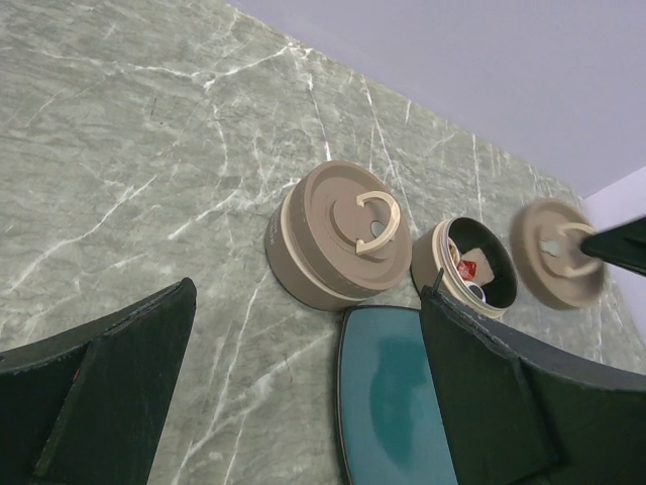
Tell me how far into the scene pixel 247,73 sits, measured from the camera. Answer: About 43.7 cm.
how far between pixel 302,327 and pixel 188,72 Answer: About 27.4 cm.
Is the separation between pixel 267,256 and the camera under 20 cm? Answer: No.
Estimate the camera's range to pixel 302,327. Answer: About 32.7 cm.
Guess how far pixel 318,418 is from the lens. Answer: About 29.9 cm.
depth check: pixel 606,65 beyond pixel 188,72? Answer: Yes.
